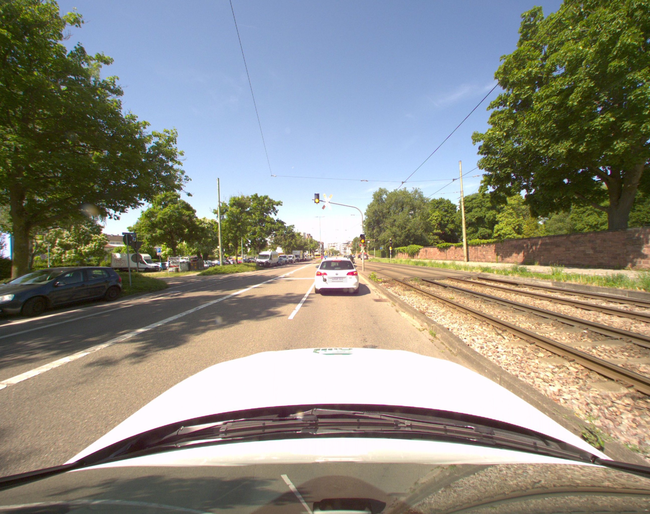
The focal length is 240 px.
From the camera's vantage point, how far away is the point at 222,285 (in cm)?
1394

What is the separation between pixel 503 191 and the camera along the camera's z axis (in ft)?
63.4

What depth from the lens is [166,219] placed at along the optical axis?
26.1m

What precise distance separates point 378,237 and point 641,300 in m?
54.8

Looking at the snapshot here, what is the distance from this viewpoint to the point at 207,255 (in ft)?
229

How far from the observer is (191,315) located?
647 centimetres

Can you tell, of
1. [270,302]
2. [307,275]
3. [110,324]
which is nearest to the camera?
[110,324]

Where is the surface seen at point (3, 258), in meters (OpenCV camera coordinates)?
(-16.10, 0.13, 12.02)

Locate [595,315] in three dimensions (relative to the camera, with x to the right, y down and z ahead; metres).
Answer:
(6.01, 1.34, 5.50)

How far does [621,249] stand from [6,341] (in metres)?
22.7

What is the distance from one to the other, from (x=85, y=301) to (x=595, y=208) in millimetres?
25625

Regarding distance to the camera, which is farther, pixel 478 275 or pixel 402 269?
pixel 402 269

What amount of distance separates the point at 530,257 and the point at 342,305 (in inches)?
713

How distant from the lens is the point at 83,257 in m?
33.4

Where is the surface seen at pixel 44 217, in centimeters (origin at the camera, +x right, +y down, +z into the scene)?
(-1265, -168, 1080)

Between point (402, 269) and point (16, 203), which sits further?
point (402, 269)

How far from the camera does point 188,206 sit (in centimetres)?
2952

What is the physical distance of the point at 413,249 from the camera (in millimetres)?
43798

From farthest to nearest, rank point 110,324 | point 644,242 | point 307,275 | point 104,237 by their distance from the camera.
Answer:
point 104,237 → point 307,275 → point 644,242 → point 110,324

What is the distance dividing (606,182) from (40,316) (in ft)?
84.9

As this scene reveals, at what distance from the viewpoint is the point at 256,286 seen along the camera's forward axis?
12392 mm

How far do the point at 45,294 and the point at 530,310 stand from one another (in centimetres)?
1452

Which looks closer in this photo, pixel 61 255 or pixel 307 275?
pixel 307 275
